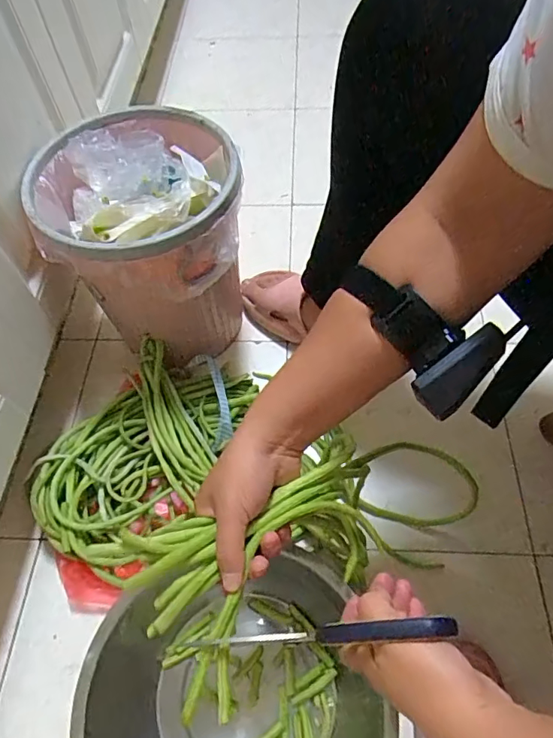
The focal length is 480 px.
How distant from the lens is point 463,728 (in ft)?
0.776

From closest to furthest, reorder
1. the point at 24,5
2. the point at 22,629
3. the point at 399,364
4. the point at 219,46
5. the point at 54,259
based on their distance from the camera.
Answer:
the point at 399,364, the point at 54,259, the point at 22,629, the point at 24,5, the point at 219,46

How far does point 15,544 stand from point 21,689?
0.161m

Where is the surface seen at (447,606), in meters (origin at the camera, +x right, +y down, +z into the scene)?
(0.193, 0.267, 0.544)

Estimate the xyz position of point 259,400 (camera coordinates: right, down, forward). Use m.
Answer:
(-0.012, 0.023, 0.355)

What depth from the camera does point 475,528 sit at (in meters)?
0.584

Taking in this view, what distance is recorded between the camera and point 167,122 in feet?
1.976

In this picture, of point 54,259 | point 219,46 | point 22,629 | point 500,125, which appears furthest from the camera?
point 219,46

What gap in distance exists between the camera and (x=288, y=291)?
0.714 m

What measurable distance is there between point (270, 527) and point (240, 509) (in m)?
0.027

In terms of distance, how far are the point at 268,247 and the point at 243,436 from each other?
0.602m

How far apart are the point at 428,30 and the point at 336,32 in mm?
1201

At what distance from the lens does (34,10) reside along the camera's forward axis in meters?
0.665

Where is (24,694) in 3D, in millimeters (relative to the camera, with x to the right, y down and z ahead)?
(-269, 347, 515)

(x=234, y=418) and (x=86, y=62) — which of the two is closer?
(x=234, y=418)

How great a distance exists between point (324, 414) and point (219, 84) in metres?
1.199

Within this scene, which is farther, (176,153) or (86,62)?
(86,62)

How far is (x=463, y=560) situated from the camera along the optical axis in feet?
1.867

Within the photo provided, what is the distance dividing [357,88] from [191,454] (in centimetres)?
43.9

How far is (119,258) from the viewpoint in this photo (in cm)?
47.8

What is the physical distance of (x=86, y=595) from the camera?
0.560 meters

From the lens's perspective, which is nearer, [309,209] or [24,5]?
[24,5]

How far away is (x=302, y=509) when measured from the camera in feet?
1.190
